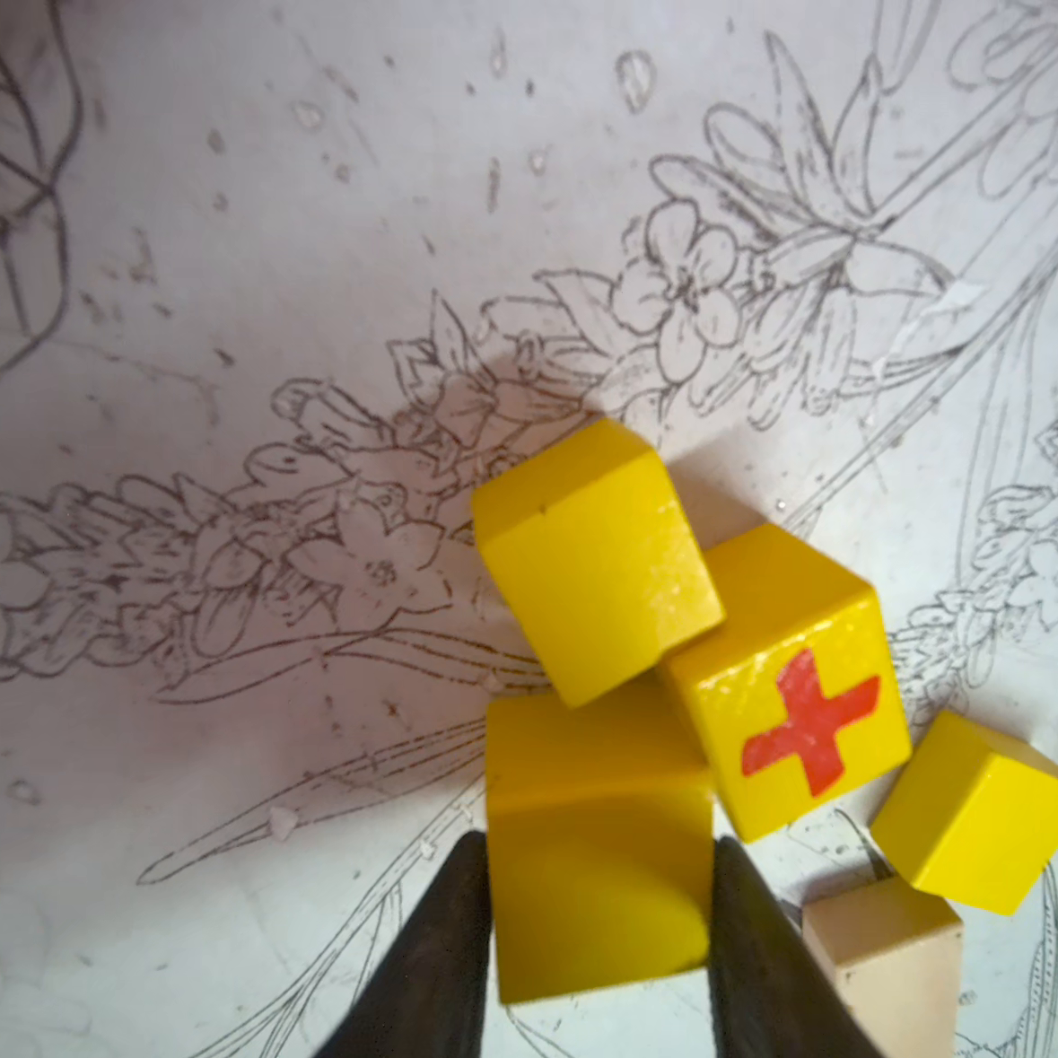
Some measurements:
> The spot occupied by the red cross at (803, 738) is where the yellow block at (785, 686) needs to end up; what move in the camera's left/right, up/down and forward/back directions gets it there? Measure in mm.
3 mm right, 7 mm down and 3 mm forward.
> Quick one: the yellow block at (785, 686) wider than 40 mm? Return a boolean.
False
> Where the yellow block at (785, 686) is the reference, is the plain yellow cube at (588, 544) right or left of it in the photo?
Left.
> If someone slid the red cross over to the plain yellow cube at (588, 544), would it travel up or down in the frame?
Up.
